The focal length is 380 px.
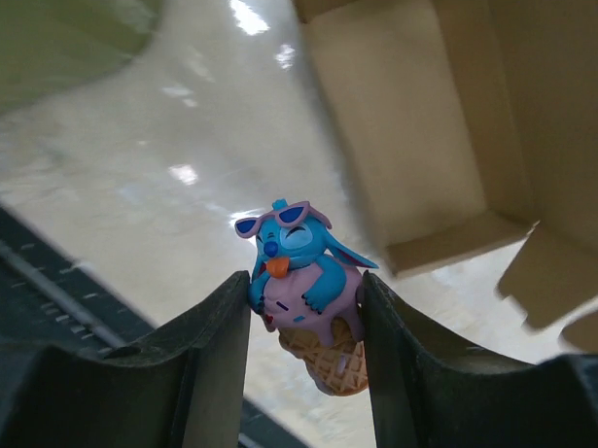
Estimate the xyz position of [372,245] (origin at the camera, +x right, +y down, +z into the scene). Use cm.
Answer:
(5.6, 1.6, 28.8)

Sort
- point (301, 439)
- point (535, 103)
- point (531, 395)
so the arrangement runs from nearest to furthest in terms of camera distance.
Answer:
point (531, 395)
point (535, 103)
point (301, 439)

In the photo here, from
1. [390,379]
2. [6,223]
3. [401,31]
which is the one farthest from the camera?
[6,223]

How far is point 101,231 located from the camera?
0.952 feet

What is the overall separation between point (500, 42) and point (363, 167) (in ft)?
0.367

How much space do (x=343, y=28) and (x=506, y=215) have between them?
16.8 centimetres

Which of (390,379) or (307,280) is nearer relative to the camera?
(390,379)

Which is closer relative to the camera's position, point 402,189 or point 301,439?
point 402,189

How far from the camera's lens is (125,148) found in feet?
0.911

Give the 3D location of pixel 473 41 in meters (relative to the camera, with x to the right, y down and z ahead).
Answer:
(0.105, -0.110, 0.228)

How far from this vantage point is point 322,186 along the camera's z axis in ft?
0.918

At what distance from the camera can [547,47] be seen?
165mm

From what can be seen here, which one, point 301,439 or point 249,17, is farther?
point 301,439

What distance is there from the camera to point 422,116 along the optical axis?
0.268m

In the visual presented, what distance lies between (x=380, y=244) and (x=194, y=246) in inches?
5.51

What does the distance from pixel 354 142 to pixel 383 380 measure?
0.199 m

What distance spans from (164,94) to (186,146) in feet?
0.123

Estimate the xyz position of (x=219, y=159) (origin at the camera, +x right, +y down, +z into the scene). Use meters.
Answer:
(-0.057, -0.046, 0.278)

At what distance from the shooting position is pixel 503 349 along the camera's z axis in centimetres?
30.1

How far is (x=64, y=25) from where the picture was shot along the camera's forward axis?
25.9 centimetres

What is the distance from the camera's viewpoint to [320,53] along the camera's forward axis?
10.33 inches

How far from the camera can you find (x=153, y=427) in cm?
5.9

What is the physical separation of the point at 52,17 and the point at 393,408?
309 mm
